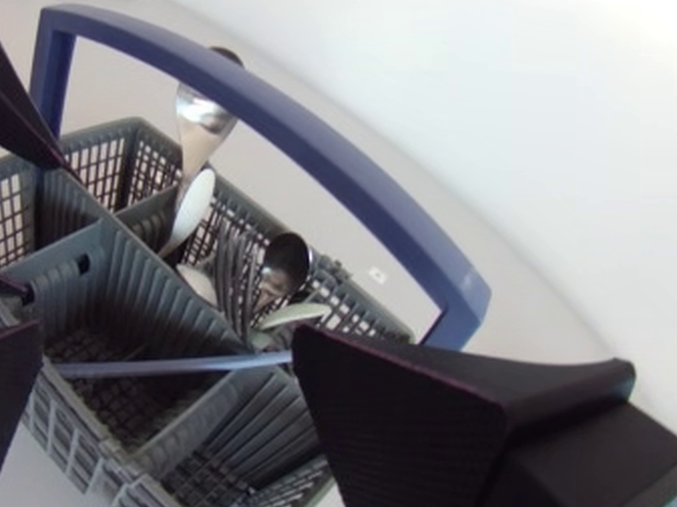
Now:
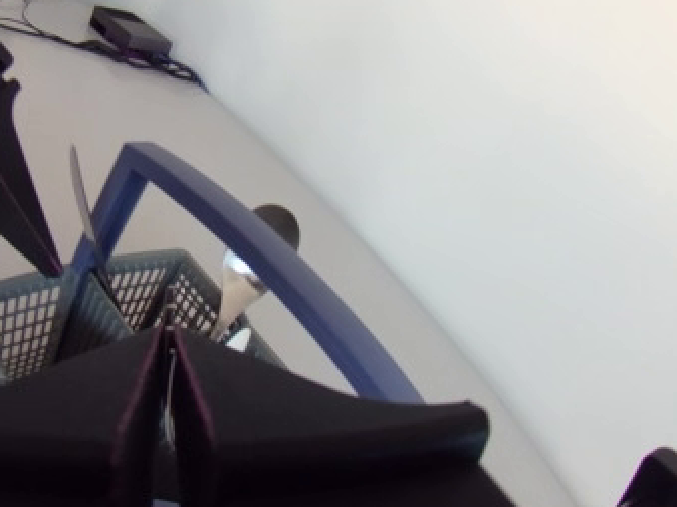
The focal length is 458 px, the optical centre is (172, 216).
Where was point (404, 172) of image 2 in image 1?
[361, 26]
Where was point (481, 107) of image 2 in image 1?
out of view
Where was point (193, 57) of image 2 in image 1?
out of view
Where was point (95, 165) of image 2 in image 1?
hidden
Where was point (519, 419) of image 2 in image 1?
[526, 258]
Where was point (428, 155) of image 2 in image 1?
[382, 6]
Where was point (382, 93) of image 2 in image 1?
out of view
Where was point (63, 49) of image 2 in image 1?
out of view
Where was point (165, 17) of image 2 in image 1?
out of view
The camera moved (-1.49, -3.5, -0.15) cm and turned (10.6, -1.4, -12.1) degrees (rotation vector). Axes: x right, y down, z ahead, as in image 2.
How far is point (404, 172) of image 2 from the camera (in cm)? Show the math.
In image 1: (361, 26)
Lens distortion: too large to triangulate
Depth ≈ 63.9 cm
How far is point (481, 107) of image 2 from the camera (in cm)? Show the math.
In image 1: out of view, so can't triangulate
Depth ≈ 52.8 cm
